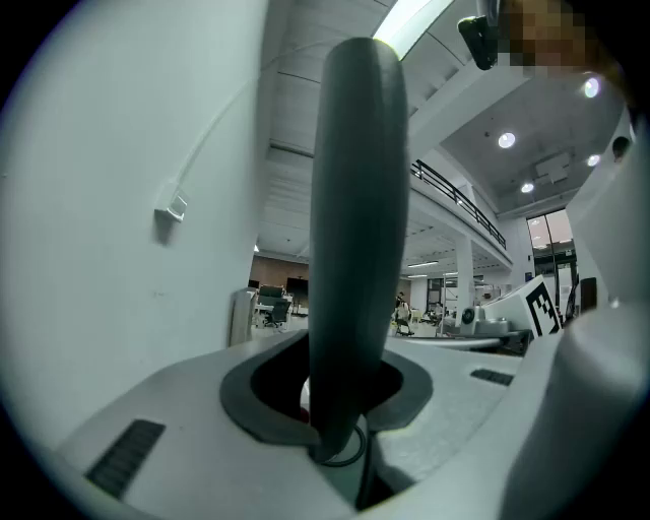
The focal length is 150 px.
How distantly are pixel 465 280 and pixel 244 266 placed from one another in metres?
3.556

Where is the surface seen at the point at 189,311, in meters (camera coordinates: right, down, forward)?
(-0.601, 0.234, 0.523)

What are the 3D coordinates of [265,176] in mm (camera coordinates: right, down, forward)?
(-762, -1044, 1732)

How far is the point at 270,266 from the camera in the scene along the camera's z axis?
551.3 centimetres

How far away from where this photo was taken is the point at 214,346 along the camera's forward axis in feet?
2.767

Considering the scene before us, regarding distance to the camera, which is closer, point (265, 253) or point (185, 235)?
point (185, 235)

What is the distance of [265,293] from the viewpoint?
3975mm

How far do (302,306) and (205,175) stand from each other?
18.201 ft

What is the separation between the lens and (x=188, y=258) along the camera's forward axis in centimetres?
48.9

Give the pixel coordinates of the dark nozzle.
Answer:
[356, 202]

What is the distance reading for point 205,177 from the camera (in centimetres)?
47.8

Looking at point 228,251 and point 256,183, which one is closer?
point 228,251

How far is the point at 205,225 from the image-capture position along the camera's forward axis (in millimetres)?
591

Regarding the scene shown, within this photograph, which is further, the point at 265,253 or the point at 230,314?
the point at 265,253

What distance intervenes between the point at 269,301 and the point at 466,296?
4.377m

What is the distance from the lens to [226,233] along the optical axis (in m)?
0.907

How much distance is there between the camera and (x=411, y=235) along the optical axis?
10.960ft

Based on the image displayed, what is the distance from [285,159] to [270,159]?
16.5 cm
